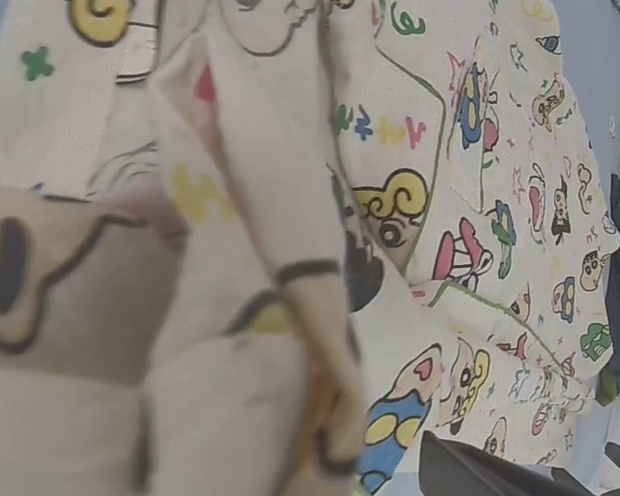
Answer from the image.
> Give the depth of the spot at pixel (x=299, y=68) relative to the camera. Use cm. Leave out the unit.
11.6
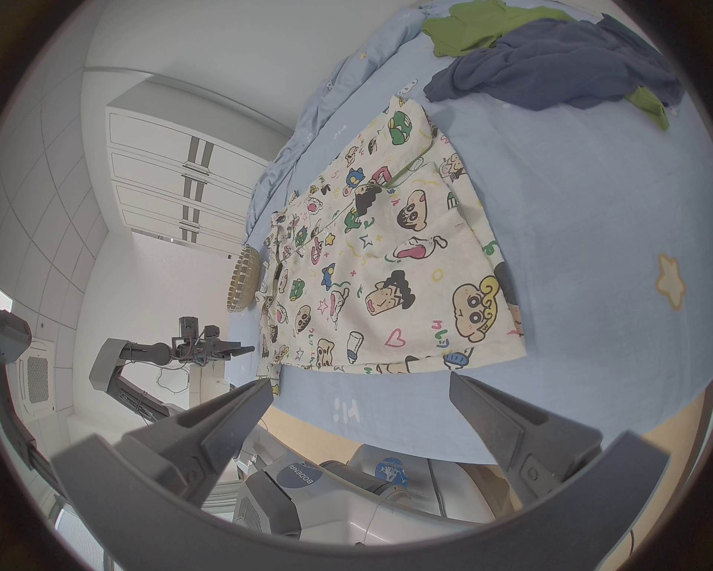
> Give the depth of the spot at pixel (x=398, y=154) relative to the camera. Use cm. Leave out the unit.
22.7
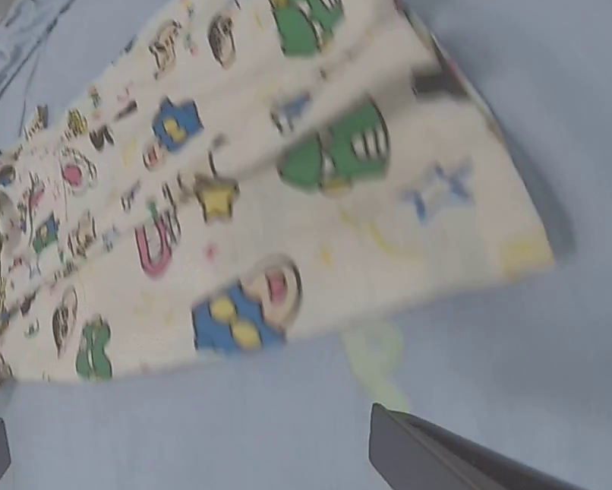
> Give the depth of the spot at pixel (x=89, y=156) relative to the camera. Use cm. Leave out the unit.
28.8
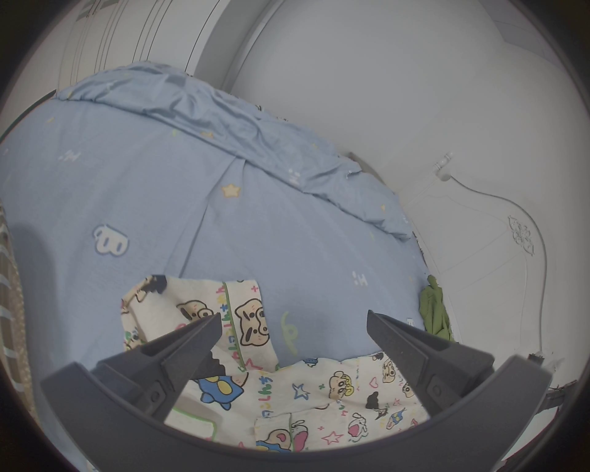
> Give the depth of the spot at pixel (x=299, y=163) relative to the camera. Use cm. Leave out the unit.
38.6
